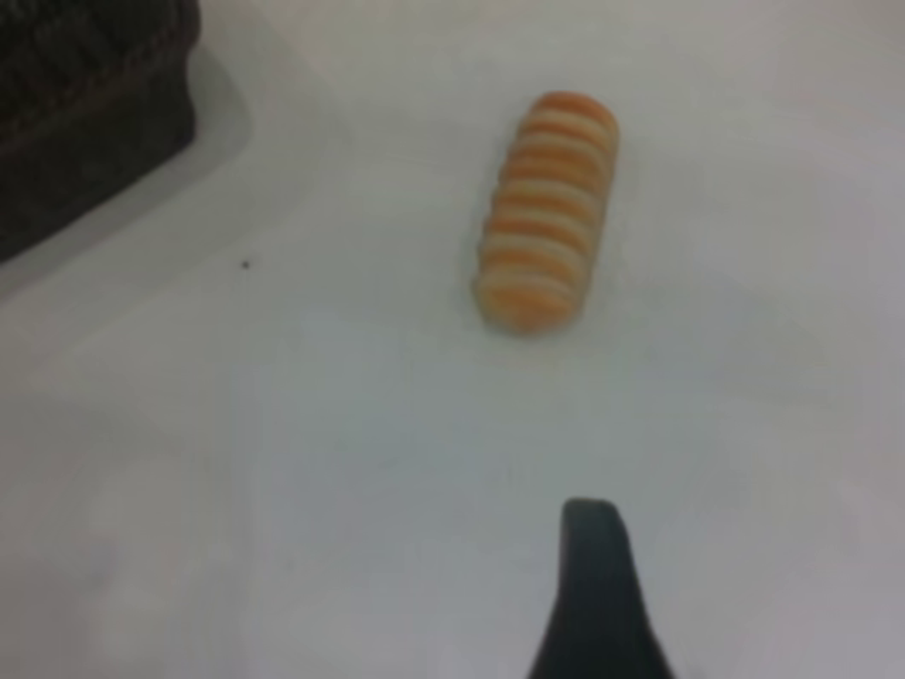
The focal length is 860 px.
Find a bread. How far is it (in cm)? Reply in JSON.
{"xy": [549, 212], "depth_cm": 46.3}
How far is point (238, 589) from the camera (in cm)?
43.3
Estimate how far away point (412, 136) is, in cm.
53.5
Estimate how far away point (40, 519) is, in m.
0.452
